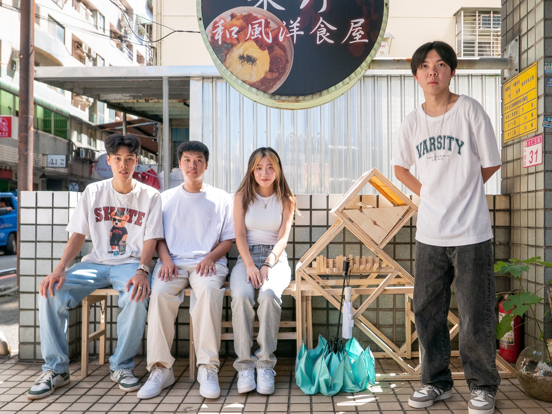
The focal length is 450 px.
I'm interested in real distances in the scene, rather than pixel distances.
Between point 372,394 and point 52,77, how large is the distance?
590cm

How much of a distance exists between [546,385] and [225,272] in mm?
2040

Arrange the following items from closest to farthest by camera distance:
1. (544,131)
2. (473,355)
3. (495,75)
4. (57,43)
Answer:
(473,355), (544,131), (495,75), (57,43)

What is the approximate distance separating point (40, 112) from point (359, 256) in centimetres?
2163

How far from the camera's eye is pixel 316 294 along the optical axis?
2.97m

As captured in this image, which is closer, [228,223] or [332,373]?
[332,373]

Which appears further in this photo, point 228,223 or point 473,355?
point 228,223

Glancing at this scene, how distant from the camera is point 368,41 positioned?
3.01 m

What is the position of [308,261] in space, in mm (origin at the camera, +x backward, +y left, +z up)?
(-2986, -217, -357)

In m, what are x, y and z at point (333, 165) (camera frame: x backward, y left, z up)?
(-5.83, -0.74, 0.54)

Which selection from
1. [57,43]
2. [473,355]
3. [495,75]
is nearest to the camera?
[473,355]

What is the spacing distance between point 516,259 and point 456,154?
3.71 ft

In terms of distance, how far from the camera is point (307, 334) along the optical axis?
10.3ft

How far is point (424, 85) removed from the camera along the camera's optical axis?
251cm

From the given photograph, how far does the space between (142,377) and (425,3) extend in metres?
13.5

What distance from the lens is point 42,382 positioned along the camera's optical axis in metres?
2.77

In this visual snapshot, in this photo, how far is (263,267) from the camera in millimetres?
3006

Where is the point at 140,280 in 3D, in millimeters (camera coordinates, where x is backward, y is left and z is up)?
(-2949, 879, -476)

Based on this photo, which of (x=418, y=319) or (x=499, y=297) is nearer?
(x=418, y=319)

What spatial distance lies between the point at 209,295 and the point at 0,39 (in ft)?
70.2

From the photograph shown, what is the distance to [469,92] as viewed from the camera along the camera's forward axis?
5.88 meters

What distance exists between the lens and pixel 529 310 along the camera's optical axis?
3201 mm

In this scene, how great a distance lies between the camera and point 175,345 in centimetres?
358
